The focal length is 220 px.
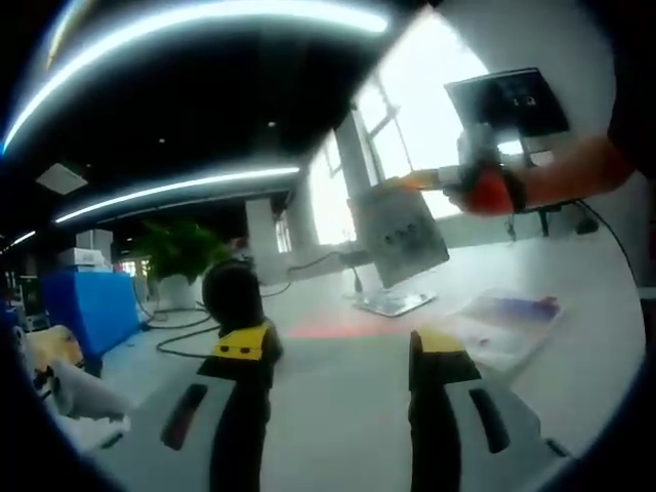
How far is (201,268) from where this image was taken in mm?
602

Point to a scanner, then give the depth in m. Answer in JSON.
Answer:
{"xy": [233, 293], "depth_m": 0.241}

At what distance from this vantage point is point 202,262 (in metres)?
0.605

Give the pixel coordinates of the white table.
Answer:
(337, 411)

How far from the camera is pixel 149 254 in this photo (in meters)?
0.514

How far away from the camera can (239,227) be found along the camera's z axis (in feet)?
14.519

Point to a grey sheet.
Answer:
(403, 235)
